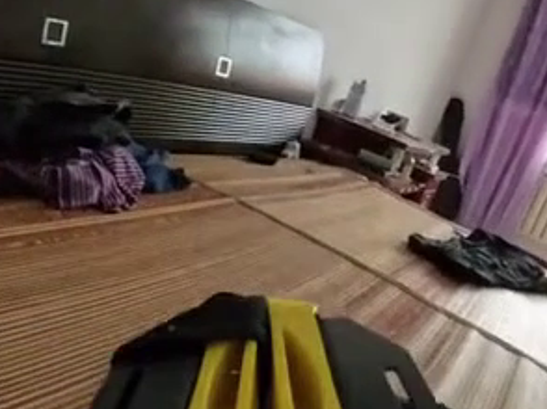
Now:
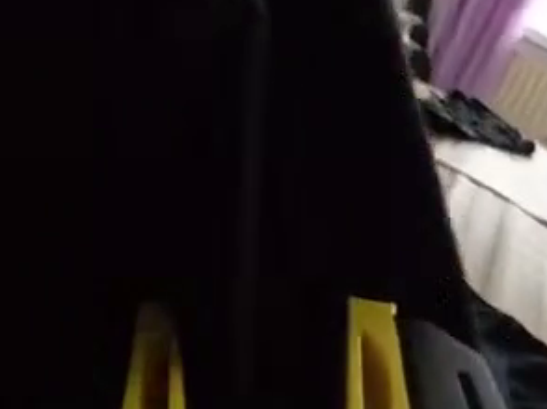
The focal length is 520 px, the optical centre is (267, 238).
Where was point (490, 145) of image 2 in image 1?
[509, 289]
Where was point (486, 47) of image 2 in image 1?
[516, 172]
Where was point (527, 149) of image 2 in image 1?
out of view
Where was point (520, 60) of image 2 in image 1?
out of view
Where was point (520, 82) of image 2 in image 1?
out of view
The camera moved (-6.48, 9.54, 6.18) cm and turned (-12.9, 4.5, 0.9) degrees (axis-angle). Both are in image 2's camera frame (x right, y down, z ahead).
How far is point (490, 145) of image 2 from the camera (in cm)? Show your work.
Match in image 1: (509, 289)
Lens distortion: too large to triangulate
Depth ≈ 172.3 cm
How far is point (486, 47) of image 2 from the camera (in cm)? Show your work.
Match in image 1: (516, 172)
Lens distortion: too large to triangulate
Depth ≈ 471.2 cm
